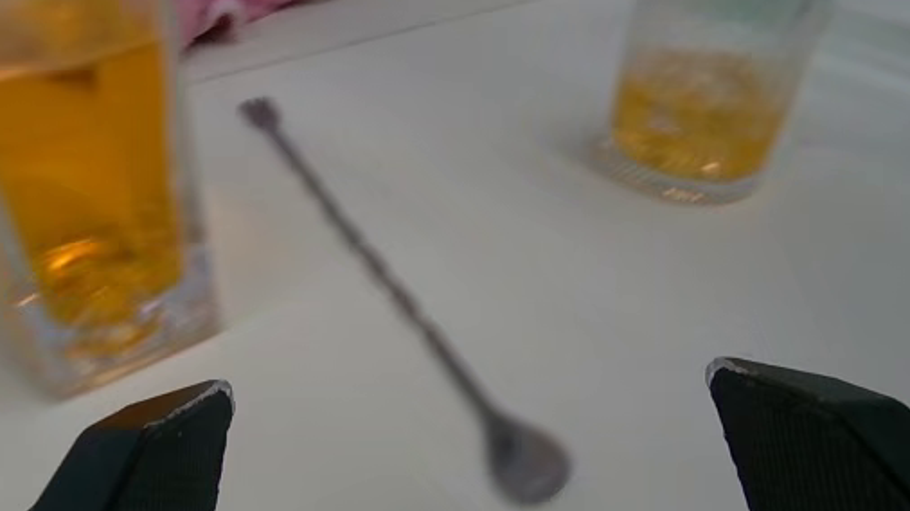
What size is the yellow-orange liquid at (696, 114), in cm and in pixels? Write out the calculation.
Real size ≈ 6.4 cm
Opposite edges: (614, 106), (780, 123)
Size in the image = √((780 − 614)² + (123 − 106)²) = 167 px
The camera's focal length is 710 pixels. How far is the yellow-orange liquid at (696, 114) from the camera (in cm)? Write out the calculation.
Distance from the camera = focal length × real size / size in the image = 710 × 6.4 / 167 = 27.2 cm
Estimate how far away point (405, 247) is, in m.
0.249
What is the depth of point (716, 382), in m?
0.099
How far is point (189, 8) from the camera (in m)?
0.379
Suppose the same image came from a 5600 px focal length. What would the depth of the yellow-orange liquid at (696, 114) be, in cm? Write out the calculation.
Distance from the camera = focal length × real size / size in the image = 5600 × 6.4 / 167 = 214.6 cm
